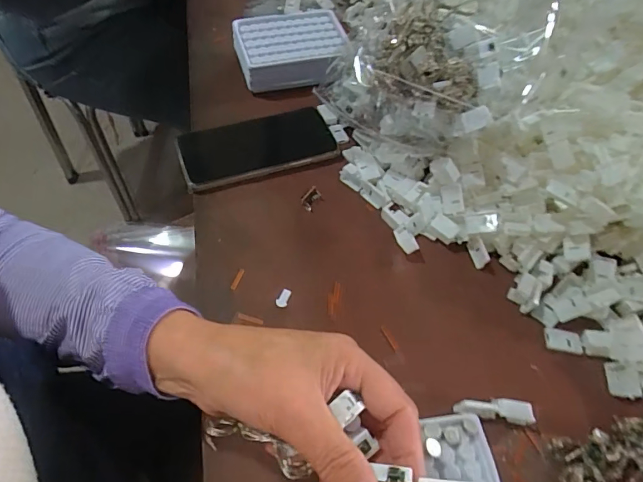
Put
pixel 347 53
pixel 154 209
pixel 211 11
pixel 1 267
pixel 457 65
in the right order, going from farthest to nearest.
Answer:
pixel 154 209
pixel 211 11
pixel 347 53
pixel 457 65
pixel 1 267

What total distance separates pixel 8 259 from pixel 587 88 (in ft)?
1.738

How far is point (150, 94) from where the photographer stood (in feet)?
2.851

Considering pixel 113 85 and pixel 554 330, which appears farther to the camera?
pixel 113 85

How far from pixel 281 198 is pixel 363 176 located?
0.289ft

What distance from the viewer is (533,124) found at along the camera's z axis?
43.7cm

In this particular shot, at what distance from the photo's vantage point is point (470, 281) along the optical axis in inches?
16.32

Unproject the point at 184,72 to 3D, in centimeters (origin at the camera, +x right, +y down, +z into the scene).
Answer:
(-28.1, -34.4, 87.6)

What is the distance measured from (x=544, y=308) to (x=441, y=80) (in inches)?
8.82

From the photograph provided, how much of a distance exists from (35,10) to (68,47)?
0.072 meters

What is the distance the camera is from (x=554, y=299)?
401mm

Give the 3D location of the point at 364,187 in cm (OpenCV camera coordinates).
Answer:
(4.4, -5.6, 45.6)

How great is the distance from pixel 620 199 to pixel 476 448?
0.784ft

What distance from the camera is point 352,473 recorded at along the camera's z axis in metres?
0.210

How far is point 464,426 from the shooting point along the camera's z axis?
12.74 inches

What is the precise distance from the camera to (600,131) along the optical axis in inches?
16.35

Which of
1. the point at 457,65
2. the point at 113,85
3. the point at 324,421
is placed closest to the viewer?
the point at 324,421

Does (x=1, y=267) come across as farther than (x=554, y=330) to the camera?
No

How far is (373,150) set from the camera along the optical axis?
1.548 ft

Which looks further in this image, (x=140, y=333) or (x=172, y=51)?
(x=172, y=51)

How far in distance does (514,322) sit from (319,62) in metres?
0.357

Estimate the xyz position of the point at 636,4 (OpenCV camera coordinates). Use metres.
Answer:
(0.328, -0.248, 0.475)

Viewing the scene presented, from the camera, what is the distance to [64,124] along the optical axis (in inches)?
49.06
